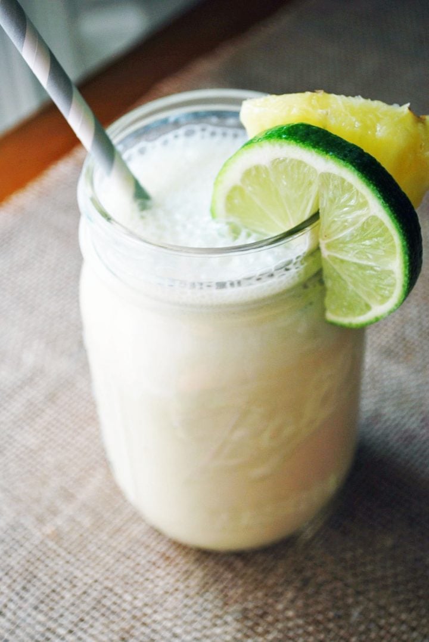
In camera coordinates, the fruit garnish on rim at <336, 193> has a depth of 31.8 centimeters.
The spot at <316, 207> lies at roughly 32.9 centimeters from the camera.
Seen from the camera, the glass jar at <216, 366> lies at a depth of 34.5 centimeters.
